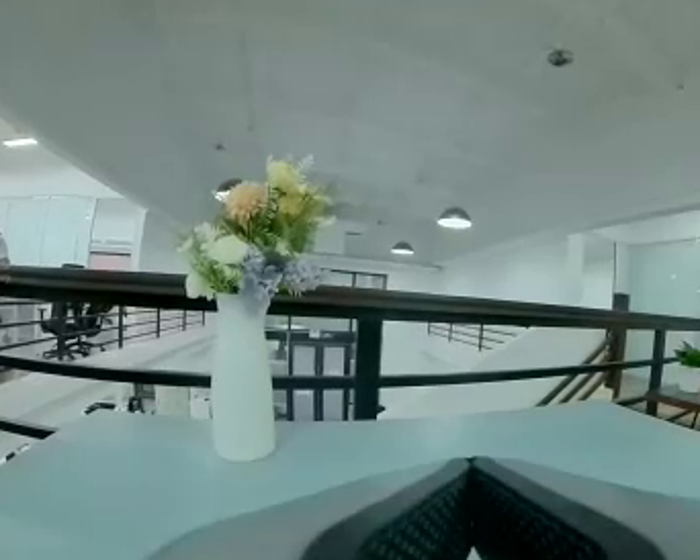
camera to pixel (250, 454) longer than camera to pixel (467, 397)?
Answer:
no
In three-dimensional space, how far apart are pixel (559, 276) and pixel (617, 452)?
Answer:
4.25 m
In terms of depth, which comes first from the camera: pixel (617, 452) or pixel (559, 276)?
Answer:
pixel (617, 452)
Pixel (312, 458) is how far from the camera?
Answer:
0.44 m
I need the actual distance from pixel (250, 454) to pixel (647, 354), not the on-screen one.
Answer:
4.23 m
